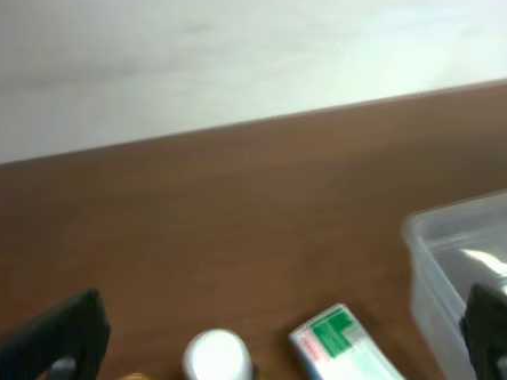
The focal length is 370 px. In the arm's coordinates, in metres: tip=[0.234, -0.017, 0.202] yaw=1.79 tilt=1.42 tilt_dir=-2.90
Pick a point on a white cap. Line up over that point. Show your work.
White cap: pixel (217, 355)
Spot straight below the gripper: below the image
Gap right in the image ~ -0.051 m
Gap up in the image ~ 0.049 m
Image right, in the arm's axes = (cos(yaw), sin(yaw)) = (cos(1.79), sin(1.79)) = (-0.217, 0.976)
Image up, in the arm's axes = (-sin(yaw), cos(yaw)) = (-0.976, -0.217)
Move = gap right * image right + gap up * image up = -0.051 * (-0.217, 0.976) + 0.049 * (-0.976, -0.217) = (-0.037, -0.060) m
Target = tip + move = (0.234, -0.017) + (-0.037, -0.060) = (0.197, -0.077) m
Length of the move = sqrt((-0.037)**2 + (-0.060)**2) = 0.070 m
Lined up before the move (within 0.02 m)? 0.070 >= 0.02, so no
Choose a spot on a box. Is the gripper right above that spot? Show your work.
Box: pixel (336, 337)
Spot straight below the gripper: below the image
Gap right in the image ~ 0.017 m
Gap up in the image ~ 0.105 m
Image right, in the arm's axes = (cos(yaw), sin(yaw)) = (cos(1.79), sin(1.79)) = (-0.217, 0.976)
Image up, in the arm's axes = (-sin(yaw), cos(yaw)) = (-0.976, -0.217)
Move = gap right * image right + gap up * image up = 0.017 * (-0.217, 0.976) + 0.105 * (-0.976, -0.217) = (-0.106, -0.006) m
Target = tip + move = (0.234, -0.017) + (-0.106, -0.006) = (0.128, -0.023) m
Length of the move = sqrt((-0.106)**2 + (-0.006)**2) = 0.106 m
Lined up (within 0.02 m)? 0.106 >= 0.02, so no
